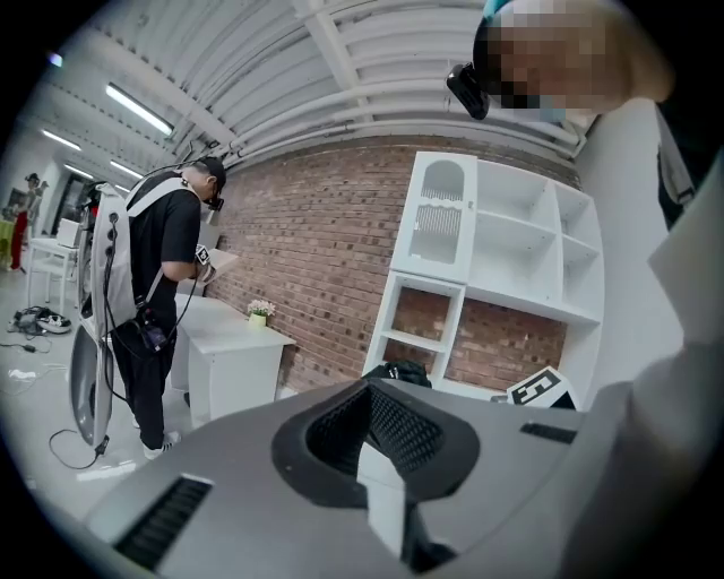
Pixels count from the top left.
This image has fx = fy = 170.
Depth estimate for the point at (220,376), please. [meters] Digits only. 0.601
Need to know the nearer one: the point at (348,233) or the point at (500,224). point at (500,224)
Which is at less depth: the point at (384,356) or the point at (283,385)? point at (384,356)
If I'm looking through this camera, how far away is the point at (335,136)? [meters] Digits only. 1.314
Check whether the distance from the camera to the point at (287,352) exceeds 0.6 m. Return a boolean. True
